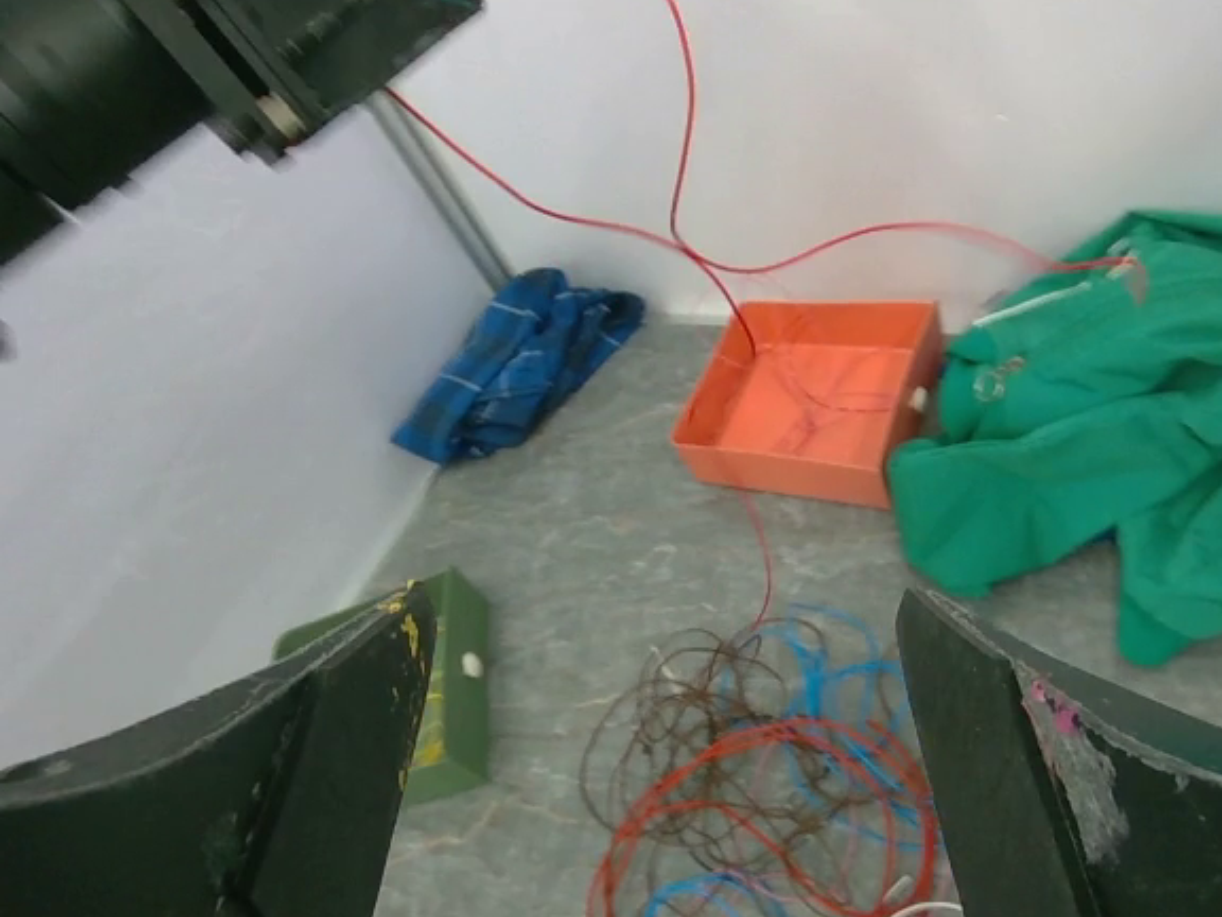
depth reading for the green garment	509 mm.
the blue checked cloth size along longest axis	263 mm.
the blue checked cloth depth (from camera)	912 mm.
